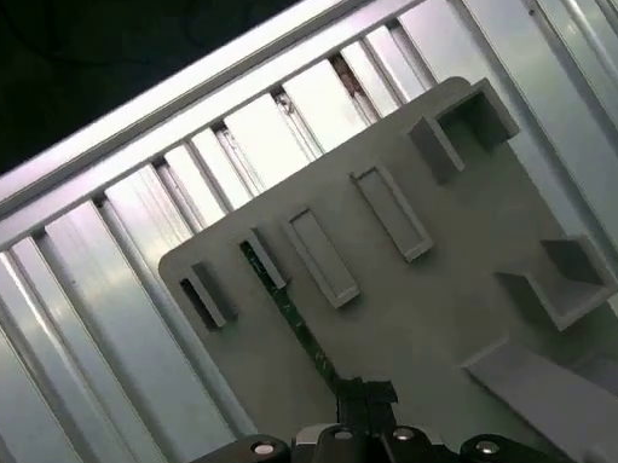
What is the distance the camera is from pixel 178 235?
0.915 feet

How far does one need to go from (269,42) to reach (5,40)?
3.654 feet

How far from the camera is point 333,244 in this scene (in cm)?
26.9

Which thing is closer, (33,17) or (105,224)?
(105,224)

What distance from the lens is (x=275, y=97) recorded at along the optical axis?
286 millimetres

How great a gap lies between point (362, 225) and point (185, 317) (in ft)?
0.372

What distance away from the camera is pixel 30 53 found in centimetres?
110.3

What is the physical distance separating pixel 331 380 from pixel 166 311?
0.102 meters

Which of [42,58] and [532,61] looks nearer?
[532,61]

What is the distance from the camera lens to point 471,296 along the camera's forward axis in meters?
0.268

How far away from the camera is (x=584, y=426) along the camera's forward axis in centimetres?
15.4

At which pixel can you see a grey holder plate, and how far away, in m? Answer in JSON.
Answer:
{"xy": [432, 312], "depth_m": 0.268}

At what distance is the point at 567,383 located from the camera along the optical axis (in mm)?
185

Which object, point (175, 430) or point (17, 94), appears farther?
point (17, 94)

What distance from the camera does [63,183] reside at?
281mm

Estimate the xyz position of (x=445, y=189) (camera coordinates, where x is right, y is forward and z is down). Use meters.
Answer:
(0.078, 0.269, -0.024)

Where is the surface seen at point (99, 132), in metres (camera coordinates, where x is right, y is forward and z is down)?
(-0.120, 0.278, -0.057)

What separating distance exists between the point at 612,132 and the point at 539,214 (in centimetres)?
7.1
